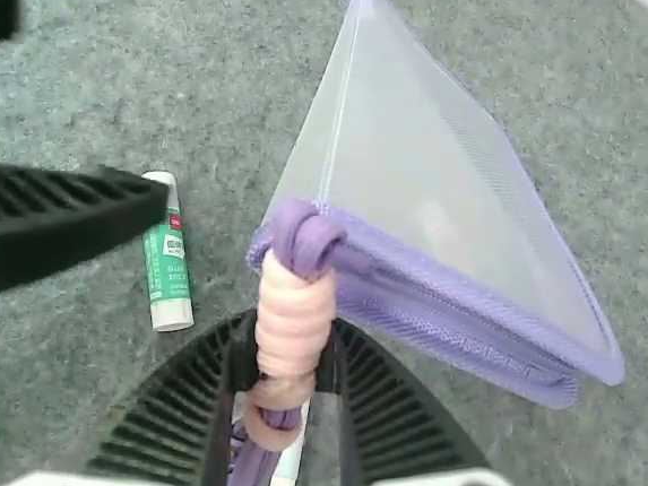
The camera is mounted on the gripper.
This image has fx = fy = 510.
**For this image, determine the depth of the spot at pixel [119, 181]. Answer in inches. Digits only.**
3.8

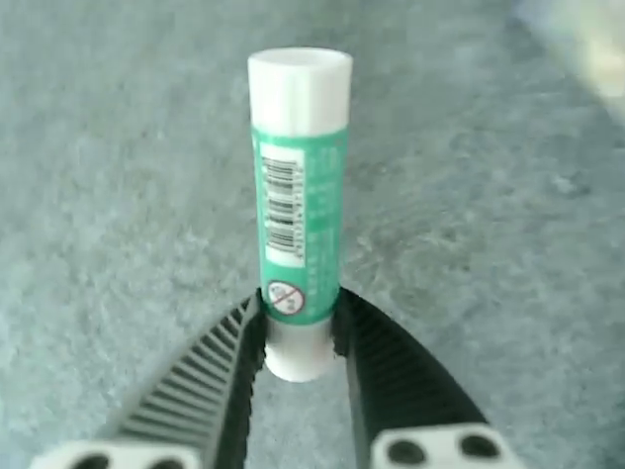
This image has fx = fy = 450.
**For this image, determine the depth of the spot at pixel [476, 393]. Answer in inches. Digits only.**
10.4

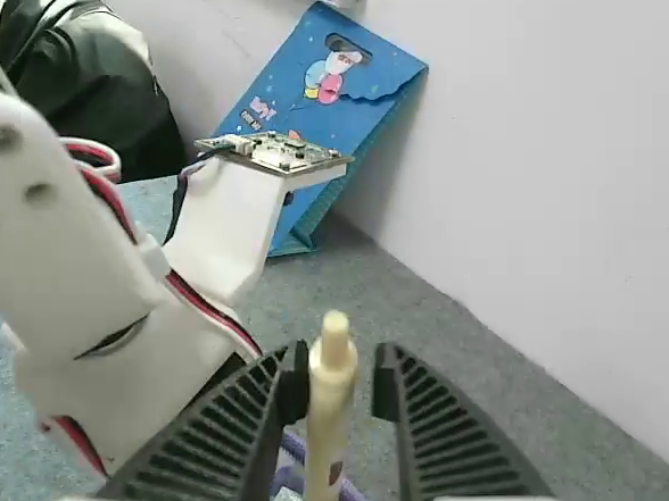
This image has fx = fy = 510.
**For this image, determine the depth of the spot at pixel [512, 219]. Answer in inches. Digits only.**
19.3

